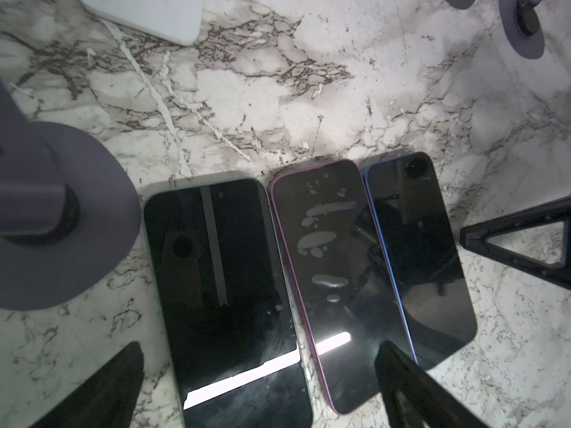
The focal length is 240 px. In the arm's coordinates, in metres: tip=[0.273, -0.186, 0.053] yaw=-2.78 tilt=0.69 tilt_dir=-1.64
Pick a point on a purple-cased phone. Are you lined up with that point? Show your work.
Purple-cased phone: at (344, 295)
Going straight down, the gripper lands at: (232, 330)
Offset right in the picture ≈ 0.074 m
Offset up in the picture ≈ 0.014 m
Picture right, in the arm's axes = (cos(yaw), sin(yaw)) = (cos(-2.78), sin(-2.78)) = (-0.935, -0.354)
Picture up, in the arm's axes = (-sin(yaw), cos(yaw)) = (0.354, -0.935)
Move = offset right × picture right + offset up × picture up = 0.074 × (-0.935, -0.354) + 0.014 × (0.354, -0.935) = (-0.064, -0.039) m
New position = tip + move = (0.273, -0.186) + (-0.064, -0.039) = (0.209, -0.225) m
Length of the move = √((-0.064)² + (-0.039)²) = 0.075 m
Lined up (within 0.02 m)? 0.075 ≥ 0.02, so no
